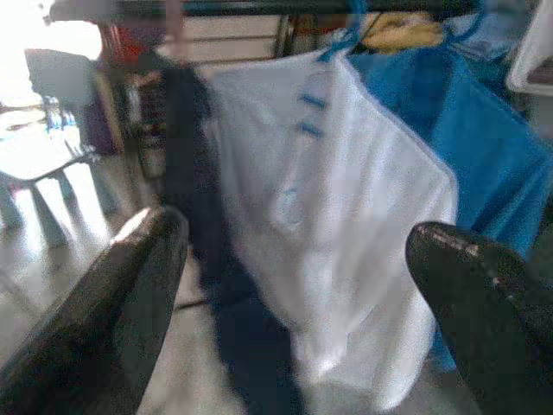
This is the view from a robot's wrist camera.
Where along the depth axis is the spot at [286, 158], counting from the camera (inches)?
17.9 inches
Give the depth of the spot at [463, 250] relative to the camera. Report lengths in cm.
7.7 centimeters
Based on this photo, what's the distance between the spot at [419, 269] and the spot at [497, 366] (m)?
0.031 meters
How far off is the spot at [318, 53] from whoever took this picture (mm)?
391 millimeters
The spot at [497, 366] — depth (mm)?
67 millimeters
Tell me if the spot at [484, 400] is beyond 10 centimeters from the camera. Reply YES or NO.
NO
